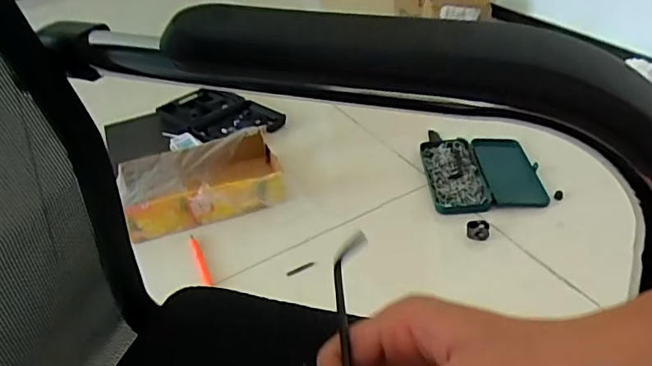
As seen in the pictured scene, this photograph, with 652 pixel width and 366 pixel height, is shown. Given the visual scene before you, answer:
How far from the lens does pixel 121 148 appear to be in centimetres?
148.2

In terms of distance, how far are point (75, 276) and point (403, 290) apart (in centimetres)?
71.7

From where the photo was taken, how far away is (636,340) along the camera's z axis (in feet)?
0.717

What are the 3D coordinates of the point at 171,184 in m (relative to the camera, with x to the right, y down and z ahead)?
(-0.330, 0.003, 1.128)

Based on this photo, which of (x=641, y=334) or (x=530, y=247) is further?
(x=530, y=247)

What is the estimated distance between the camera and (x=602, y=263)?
96.9 cm

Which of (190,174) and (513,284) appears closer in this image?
(513,284)

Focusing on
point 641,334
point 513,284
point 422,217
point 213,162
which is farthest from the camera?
point 213,162

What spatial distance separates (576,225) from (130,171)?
0.945 m

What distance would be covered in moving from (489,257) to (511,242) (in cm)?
5.8

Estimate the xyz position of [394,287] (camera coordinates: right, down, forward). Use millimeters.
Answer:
(129, 197, 995)

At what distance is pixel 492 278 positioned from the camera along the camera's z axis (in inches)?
39.24

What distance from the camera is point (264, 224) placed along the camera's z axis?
1.104 meters

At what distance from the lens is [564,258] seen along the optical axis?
100.4 cm

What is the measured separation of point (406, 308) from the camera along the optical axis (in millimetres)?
236

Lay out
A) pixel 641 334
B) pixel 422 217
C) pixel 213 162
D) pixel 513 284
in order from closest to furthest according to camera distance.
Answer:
1. pixel 641 334
2. pixel 513 284
3. pixel 422 217
4. pixel 213 162

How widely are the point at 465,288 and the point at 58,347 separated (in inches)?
30.24

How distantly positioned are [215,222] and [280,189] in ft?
0.509

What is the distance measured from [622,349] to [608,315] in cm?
1.5

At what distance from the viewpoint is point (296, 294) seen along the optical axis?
102.5 centimetres

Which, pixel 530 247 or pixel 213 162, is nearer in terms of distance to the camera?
pixel 530 247

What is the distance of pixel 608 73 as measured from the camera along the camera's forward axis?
24.3 cm

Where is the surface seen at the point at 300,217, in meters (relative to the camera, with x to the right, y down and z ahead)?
(-0.054, 0.075, 1.141)
